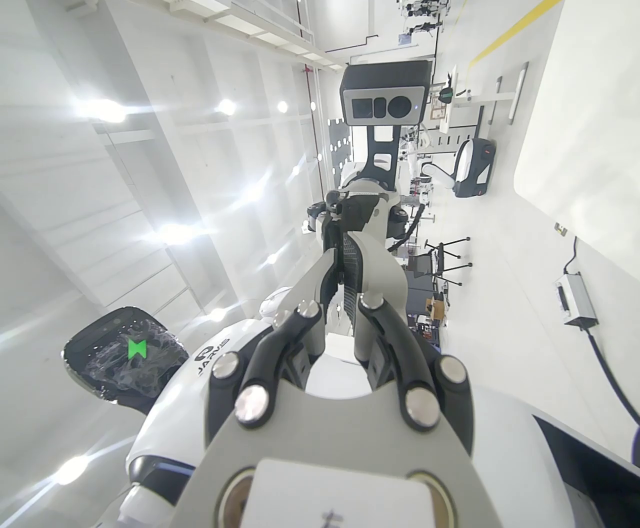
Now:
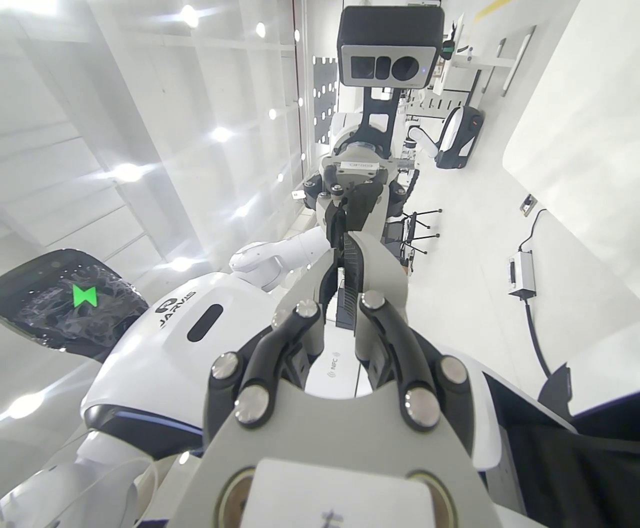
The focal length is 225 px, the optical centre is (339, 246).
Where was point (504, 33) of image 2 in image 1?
[500, 72]
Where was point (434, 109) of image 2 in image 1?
[444, 145]
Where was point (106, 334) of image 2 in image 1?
[151, 385]
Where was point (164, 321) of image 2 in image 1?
[201, 368]
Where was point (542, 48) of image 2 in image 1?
[540, 78]
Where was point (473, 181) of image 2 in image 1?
[496, 205]
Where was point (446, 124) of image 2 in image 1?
[458, 157]
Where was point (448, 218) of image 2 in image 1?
[478, 245]
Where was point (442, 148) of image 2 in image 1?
[458, 178]
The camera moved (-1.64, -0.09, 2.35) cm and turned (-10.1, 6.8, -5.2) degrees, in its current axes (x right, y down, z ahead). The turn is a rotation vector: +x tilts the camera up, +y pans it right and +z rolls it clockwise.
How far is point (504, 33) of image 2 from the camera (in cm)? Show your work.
Same point in image 1: (500, 72)
Lens distortion: small
With the camera's turn undone = (500, 72) rotated by (10.1, -6.8, 5.2) degrees = (501, 34)
Parallax in x = 501 - 504 = -3 px, too small to triangulate
Estimated depth ≈ 231.6 cm
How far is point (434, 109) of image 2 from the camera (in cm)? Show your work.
Same point in image 1: (444, 145)
Lens distortion: small
With the camera's turn undone = (444, 145) rotated by (10.1, -6.8, 5.2) degrees = (432, 109)
Parallax in x = 432 - 434 = -2 px, too small to triangulate
Estimated depth ≈ 314.1 cm
